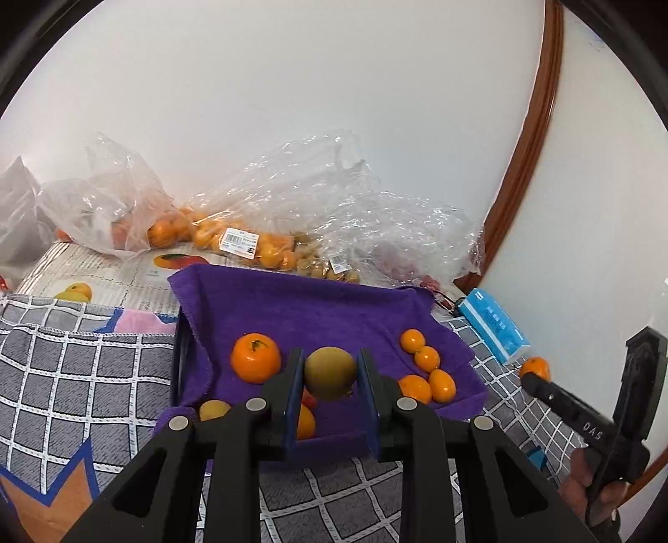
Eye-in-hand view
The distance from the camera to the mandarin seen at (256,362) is 0.190 meters.
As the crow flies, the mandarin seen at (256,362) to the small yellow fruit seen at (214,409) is 0.052 meters.
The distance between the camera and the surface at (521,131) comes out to 0.484 meters.
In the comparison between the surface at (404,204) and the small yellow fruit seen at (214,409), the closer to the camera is the small yellow fruit seen at (214,409).
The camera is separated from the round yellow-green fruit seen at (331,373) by 0.105 meters.
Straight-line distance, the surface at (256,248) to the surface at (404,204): 0.230 meters.
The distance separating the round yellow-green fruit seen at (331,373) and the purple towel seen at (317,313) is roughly 0.219 meters.
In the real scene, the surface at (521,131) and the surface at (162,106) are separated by 0.876 meters, point to point.
